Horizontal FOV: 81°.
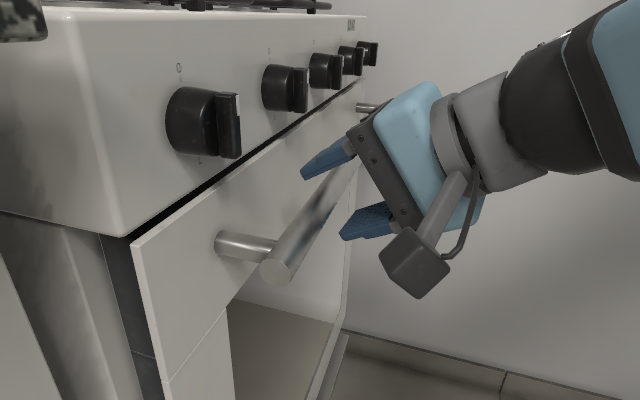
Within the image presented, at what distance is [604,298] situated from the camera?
0.816 meters

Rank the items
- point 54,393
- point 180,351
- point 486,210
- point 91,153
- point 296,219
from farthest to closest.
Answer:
point 486,210 > point 296,219 > point 180,351 > point 54,393 > point 91,153

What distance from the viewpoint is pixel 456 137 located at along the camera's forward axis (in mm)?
220

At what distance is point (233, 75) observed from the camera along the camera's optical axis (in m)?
0.254

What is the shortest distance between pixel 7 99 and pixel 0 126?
0.017 meters

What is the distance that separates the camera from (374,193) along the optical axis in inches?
34.37

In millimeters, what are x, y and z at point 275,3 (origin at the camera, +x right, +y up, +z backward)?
(-52, 229, -434)

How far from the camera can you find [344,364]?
1058 mm

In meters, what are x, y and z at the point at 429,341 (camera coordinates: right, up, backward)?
(0.297, -0.383, -1.010)

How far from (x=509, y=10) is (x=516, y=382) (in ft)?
2.894

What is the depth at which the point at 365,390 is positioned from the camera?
988 millimetres

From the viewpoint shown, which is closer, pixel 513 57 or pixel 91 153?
pixel 91 153

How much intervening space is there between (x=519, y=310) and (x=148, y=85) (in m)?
0.958

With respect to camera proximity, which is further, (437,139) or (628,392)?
(628,392)

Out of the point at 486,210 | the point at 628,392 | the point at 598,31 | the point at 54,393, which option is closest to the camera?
the point at 598,31

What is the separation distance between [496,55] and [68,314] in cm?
74.0

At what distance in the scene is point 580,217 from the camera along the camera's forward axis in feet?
2.492

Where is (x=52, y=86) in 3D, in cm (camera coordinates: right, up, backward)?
(-11.0, 4.6, -15.3)

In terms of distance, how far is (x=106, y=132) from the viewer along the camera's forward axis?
0.161m

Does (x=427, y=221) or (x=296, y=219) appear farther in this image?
(x=296, y=219)

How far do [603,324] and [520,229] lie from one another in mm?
302

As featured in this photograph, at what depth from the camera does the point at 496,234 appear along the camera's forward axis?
827 mm

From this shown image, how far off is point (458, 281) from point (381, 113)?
2.534 feet
